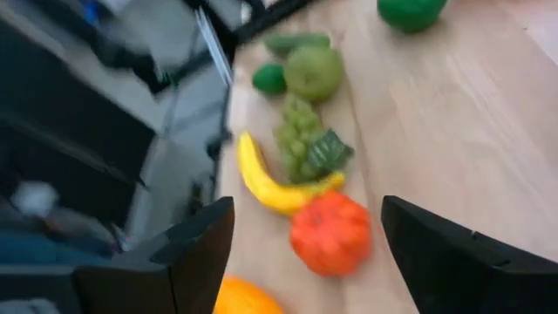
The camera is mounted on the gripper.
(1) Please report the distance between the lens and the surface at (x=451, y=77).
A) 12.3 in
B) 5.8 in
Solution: A
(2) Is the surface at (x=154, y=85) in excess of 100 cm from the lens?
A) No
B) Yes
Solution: A
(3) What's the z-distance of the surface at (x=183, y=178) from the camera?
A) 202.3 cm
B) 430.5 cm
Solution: A
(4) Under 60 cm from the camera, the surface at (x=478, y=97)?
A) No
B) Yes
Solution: B
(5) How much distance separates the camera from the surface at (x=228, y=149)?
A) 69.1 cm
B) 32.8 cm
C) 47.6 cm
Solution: C
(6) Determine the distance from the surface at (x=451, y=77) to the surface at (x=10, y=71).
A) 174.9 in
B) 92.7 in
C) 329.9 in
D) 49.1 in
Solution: B
